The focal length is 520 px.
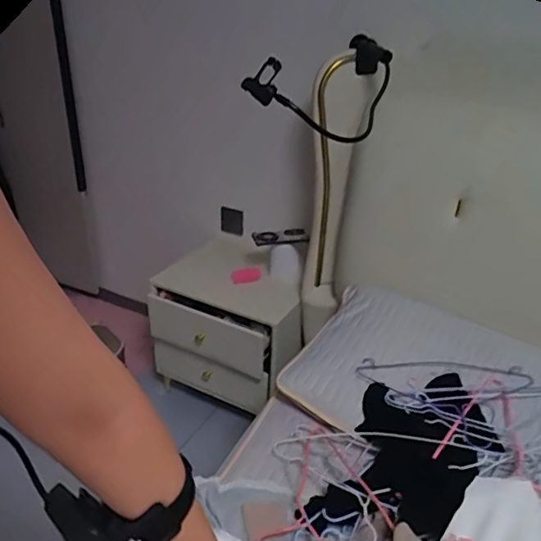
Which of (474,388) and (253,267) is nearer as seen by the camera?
(474,388)

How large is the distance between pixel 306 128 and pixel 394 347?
0.585m

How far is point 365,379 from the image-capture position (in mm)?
1073

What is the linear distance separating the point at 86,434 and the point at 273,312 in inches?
45.74

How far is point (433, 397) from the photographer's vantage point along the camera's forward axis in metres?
1.028

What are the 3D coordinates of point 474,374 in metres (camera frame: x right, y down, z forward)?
(0.434, 0.221, 1.108)

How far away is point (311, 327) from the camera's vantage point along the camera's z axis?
1.425m

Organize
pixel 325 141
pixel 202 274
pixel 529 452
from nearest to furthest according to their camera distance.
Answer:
pixel 529 452, pixel 325 141, pixel 202 274

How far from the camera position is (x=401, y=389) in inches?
41.81

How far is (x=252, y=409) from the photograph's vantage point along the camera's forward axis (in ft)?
5.105

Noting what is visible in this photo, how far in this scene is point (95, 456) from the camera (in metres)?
0.355

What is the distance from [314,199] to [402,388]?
56.6cm

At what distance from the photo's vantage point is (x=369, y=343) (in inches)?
44.77

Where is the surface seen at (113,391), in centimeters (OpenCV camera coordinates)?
(-10.3, 8.0, 34.2)

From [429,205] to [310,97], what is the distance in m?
0.386

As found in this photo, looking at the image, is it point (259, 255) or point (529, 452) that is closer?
point (529, 452)

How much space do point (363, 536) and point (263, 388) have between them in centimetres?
67.0

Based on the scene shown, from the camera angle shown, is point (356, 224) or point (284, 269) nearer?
point (356, 224)

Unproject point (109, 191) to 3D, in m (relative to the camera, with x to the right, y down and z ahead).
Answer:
(-0.529, -0.260, 1.709)

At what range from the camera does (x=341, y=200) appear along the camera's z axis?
131.3 cm

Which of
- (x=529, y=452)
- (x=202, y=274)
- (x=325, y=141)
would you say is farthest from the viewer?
(x=202, y=274)

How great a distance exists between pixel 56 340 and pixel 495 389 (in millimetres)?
987

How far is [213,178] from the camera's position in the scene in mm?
1740
